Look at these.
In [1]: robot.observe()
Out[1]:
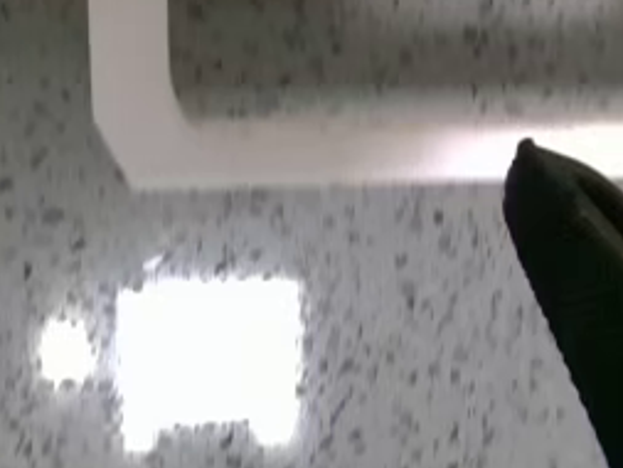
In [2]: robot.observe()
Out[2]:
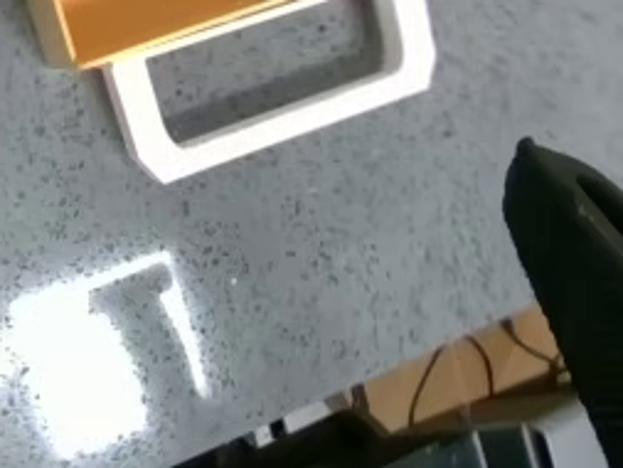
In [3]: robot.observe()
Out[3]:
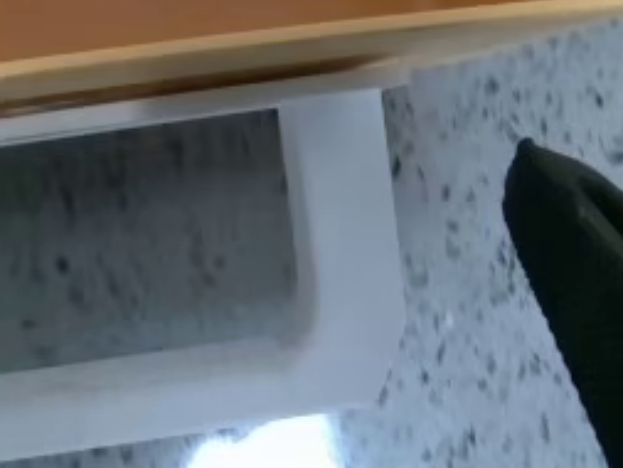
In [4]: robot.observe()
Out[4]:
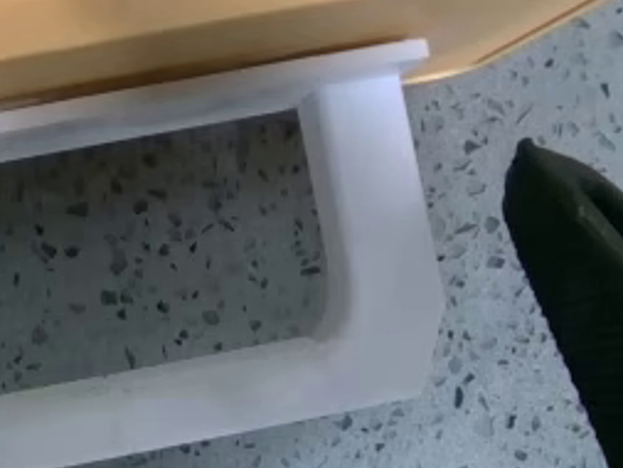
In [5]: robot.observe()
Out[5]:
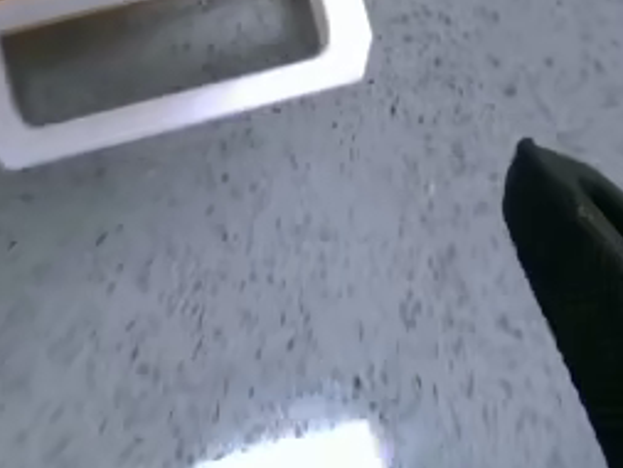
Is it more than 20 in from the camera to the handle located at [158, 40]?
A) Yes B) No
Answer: B)
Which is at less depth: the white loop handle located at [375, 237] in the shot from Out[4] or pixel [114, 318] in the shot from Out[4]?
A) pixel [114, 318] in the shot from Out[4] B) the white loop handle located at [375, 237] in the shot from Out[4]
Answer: B)
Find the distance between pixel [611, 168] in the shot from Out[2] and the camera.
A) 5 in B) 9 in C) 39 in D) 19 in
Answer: D)
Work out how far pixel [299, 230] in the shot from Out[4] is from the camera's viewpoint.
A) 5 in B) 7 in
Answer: B)
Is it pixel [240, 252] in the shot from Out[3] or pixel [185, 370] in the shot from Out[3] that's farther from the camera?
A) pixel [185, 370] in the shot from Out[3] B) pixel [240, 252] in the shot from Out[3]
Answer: B)
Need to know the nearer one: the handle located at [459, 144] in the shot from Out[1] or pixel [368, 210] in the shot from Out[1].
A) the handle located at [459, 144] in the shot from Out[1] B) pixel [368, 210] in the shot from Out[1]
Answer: A)
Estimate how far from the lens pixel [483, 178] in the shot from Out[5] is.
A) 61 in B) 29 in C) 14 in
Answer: C)
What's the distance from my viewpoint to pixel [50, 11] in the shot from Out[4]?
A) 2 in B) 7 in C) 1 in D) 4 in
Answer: D)
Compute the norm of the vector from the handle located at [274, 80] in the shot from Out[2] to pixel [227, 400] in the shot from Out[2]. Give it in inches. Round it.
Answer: 6 in.
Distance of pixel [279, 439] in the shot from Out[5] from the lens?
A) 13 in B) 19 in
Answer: A)
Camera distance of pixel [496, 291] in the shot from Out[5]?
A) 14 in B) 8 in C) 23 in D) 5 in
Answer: A)
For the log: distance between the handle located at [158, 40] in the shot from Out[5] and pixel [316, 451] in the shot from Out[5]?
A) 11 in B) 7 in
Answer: B)
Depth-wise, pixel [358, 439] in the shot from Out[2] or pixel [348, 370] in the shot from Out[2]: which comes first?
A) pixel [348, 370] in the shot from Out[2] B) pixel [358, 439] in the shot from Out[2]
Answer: A)
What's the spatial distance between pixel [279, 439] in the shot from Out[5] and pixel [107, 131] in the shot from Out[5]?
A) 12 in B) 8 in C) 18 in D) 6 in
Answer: D)
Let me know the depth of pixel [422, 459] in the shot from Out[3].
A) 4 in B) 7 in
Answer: B)
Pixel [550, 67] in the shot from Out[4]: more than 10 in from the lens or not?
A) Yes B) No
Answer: B)
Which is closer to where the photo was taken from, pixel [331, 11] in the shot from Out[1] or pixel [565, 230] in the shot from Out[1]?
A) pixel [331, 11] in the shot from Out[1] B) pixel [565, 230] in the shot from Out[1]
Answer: B)
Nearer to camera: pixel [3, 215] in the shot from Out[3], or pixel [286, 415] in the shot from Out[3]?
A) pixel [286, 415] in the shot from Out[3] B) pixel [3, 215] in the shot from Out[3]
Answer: A)
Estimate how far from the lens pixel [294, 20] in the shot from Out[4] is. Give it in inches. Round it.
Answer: 4 in.
